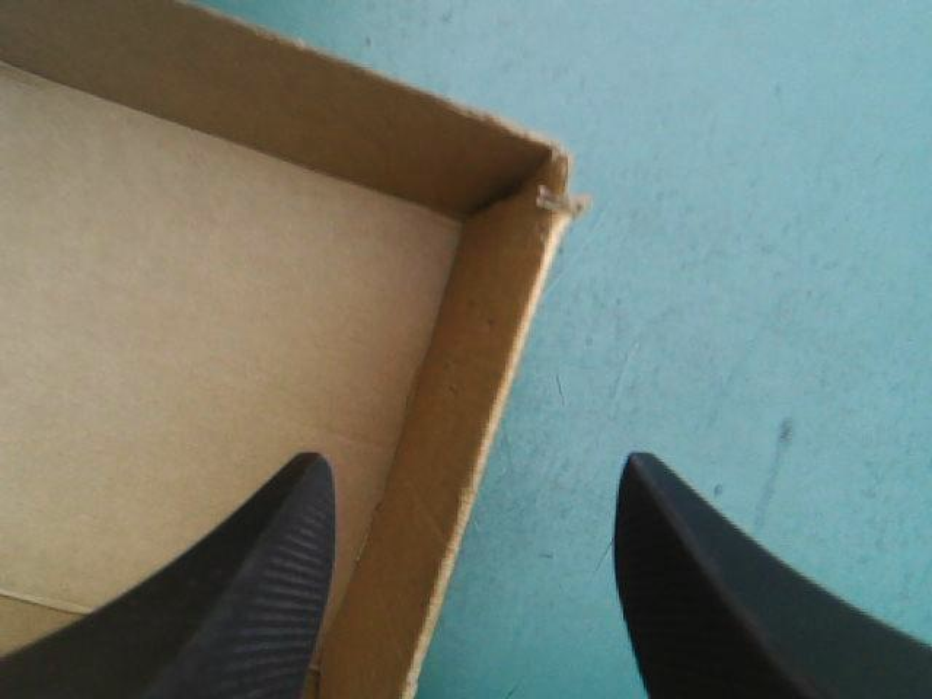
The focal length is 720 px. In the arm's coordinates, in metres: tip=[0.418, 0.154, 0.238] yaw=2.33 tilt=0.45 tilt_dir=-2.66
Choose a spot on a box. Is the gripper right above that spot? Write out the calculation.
Box: at (277, 254)
Spot straight below the gripper: (424, 441)
Error right in the picture ~ -0.053 m
Error up in the picture ~ 0.064 m
Picture right, in the arm's axes = (cos(yaw), sin(yaw)) = (cos(2.33), sin(2.33)) = (-0.688, 0.725)
Picture up, in the arm's axes = (-sin(yaw), cos(yaw)) = (-0.725, -0.688)
Move = error right * picture right + error up * picture up = -0.053 * (-0.688, 0.725) + 0.064 * (-0.725, -0.688) = (-0.010, -0.082) m
Goal = tip + move = (0.418, 0.154) + (-0.010, -0.082) = (0.408, 0.072) m
Length of the move = sqrt((-0.010)**2 + (-0.082)**2) = 0.083 m
Lined up (within 0.02 m)? 0.083 >= 0.02, so no
